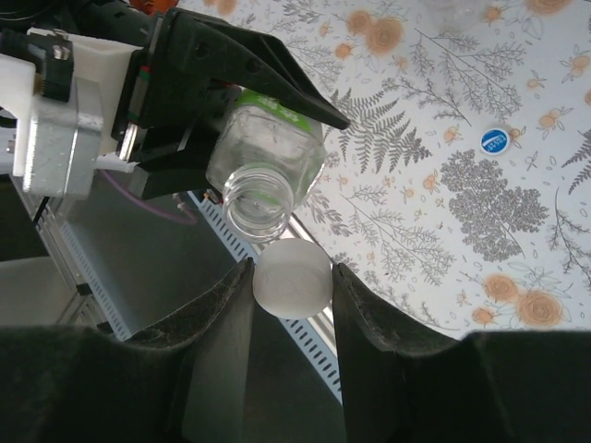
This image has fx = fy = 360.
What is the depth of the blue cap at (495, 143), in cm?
37.4
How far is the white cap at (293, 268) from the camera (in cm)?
14.8
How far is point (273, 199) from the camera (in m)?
0.17
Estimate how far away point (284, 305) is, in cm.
14.3
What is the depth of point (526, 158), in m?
0.38
